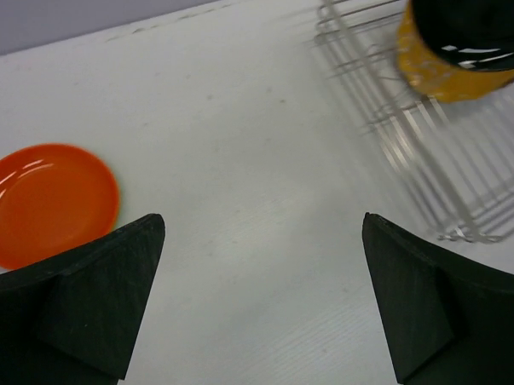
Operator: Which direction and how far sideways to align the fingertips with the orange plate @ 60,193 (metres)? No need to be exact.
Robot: Maybe 0.25 m to the left.
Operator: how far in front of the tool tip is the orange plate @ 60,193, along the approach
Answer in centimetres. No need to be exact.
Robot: Still 16 cm.
